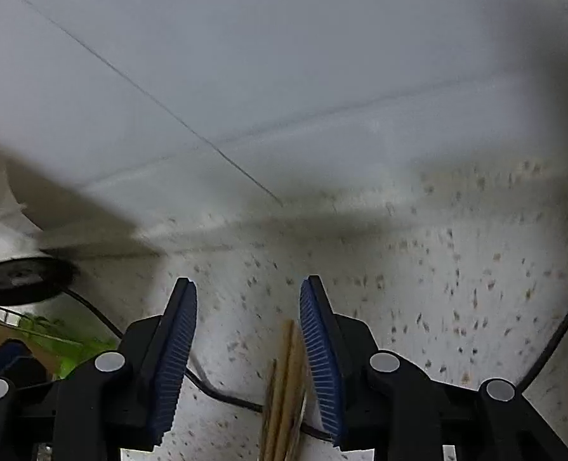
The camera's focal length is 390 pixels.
further back: the spot at pixel column 398, row 51 or the spot at pixel column 376, row 166 = spot at pixel column 376, row 166
depth to the spot at pixel column 331, row 334 (mm) = 99
est. distance the spot at pixel column 40, row 174 to the spot at pixel column 398, row 51 (mm) = 302
the spot at pixel column 306, row 59 camera depth (mm) = 164
the spot at pixel column 19, row 181 distance to camera (mm) = 311
